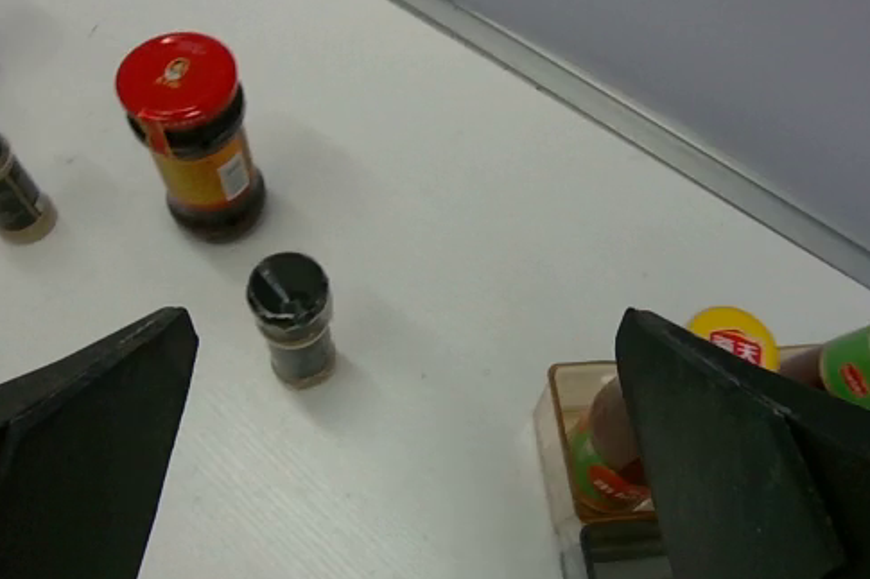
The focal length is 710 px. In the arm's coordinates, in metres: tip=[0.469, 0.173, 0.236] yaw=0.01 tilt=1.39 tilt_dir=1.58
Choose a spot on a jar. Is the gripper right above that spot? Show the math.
Jar: at (178, 83)
Where the gripper would land: (411, 503)
Offset right in the picture ≈ -0.110 m
Offset up in the picture ≈ 0.173 m
Picture right, in the arm's axes = (cos(yaw), sin(yaw)) = (cos(0.01), sin(0.01)) = (1.000, 0.010)
Picture up, in the arm's axes = (-sin(yaw), cos(yaw)) = (-0.010, 1.000)
Move = offset right × picture right + offset up × picture up = -0.110 × (1.000, 0.010) + 0.173 × (-0.010, 1.000) = (-0.112, 0.172) m
New position = tip + move = (0.469, 0.173) + (-0.112, 0.172) = (0.357, 0.345) m
Distance to move = √((-0.112)² + 0.172²) = 0.205 m
Lined up (within 0.02 m)? 0.205 ≥ 0.02, so no
